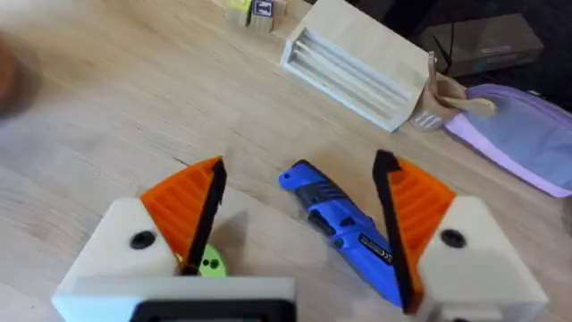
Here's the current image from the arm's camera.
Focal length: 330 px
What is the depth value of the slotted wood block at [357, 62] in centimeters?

Approx. 43 centimetres

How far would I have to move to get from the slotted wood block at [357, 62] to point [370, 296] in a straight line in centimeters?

Approx. 29 centimetres

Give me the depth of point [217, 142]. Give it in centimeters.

Approx. 40 centimetres

